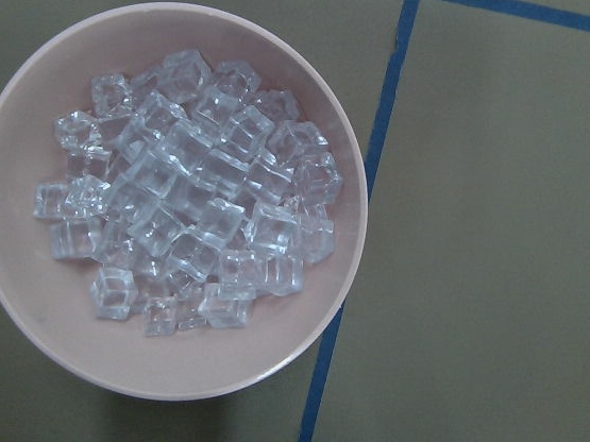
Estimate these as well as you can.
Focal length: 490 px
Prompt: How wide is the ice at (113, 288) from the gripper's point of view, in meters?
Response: 0.027 m

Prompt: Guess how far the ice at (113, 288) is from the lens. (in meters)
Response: 0.300 m

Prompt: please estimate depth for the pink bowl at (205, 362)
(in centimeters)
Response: 28.3 cm

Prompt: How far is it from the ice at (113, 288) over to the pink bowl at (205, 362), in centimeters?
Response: 7.3 cm

